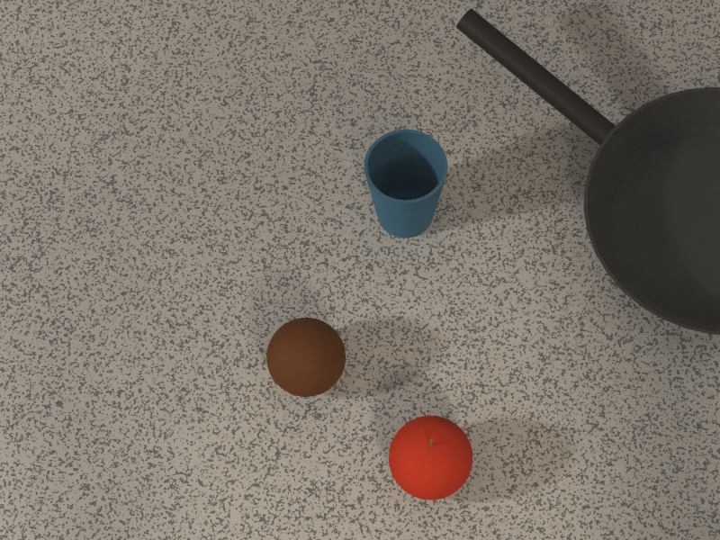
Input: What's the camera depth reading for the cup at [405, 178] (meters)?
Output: 1.75 metres from the camera.
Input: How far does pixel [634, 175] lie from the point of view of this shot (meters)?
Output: That's 1.76 metres.
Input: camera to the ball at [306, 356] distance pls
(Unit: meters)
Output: The depth is 1.63 metres.
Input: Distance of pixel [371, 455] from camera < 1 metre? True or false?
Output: false
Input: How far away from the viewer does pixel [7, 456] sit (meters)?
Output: I'd say 1.67 metres.
